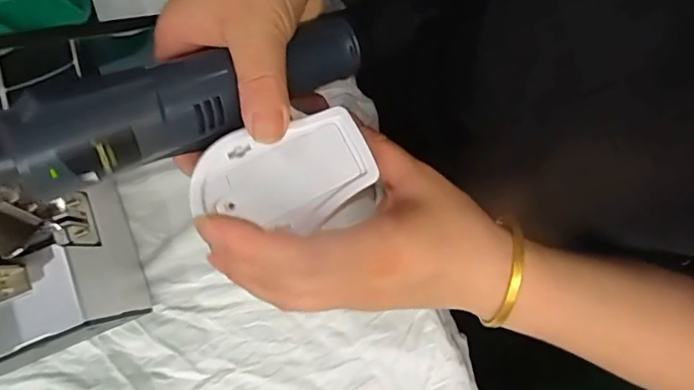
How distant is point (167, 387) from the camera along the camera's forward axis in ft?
1.222

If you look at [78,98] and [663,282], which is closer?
[78,98]

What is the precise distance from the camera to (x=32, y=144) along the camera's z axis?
0.710 feet

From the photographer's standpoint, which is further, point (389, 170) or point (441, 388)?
point (441, 388)

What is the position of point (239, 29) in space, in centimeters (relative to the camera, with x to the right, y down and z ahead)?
(-5.0, -7.9, 24.0)

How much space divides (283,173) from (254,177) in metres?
0.014

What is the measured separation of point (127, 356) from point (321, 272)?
0.707 feet

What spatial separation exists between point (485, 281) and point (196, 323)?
219mm

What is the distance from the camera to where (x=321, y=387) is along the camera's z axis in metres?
0.362

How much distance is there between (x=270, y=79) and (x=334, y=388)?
22.5 cm

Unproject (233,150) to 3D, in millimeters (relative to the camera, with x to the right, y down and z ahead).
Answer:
(-55, -23, 256)

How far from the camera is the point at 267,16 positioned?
24.1 cm

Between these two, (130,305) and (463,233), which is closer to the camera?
(463,233)

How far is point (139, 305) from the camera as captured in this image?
37.9 centimetres

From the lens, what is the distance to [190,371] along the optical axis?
14.68 inches

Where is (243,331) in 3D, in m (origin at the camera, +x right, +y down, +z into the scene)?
(-0.071, 0.095, 0.374)

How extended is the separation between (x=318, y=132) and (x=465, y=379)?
206 mm

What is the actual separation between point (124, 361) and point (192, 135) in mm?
202

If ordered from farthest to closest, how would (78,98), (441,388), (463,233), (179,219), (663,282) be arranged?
(179,219), (441,388), (663,282), (463,233), (78,98)

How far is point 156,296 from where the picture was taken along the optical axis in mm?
383

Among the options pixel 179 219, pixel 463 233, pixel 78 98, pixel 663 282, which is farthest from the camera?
pixel 179 219

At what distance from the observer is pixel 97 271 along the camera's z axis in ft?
1.226

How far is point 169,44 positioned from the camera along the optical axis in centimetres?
26.0
